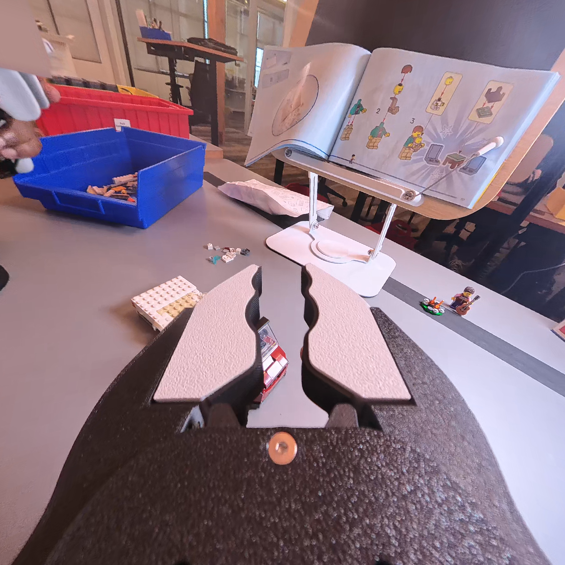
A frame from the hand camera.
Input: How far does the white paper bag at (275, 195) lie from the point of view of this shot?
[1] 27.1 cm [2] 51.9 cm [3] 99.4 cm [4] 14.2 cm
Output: [2]
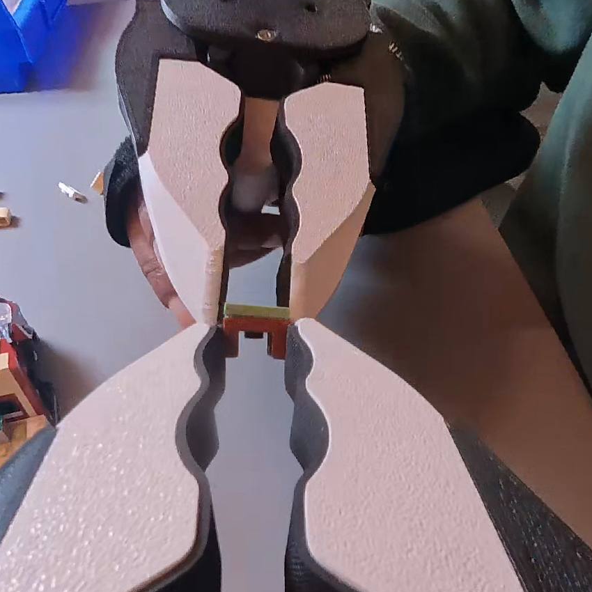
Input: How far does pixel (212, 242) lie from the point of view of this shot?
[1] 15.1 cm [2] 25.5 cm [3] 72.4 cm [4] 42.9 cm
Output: [1]
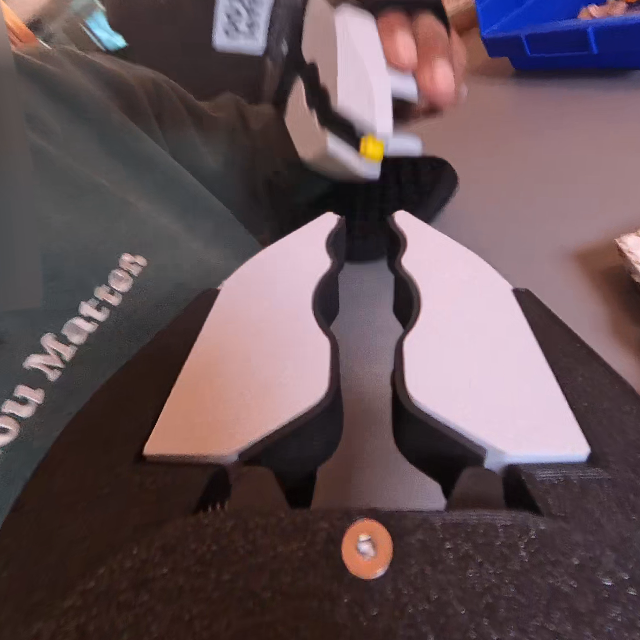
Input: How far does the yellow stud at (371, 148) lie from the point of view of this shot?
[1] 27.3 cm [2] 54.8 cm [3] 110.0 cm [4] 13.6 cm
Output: [4]
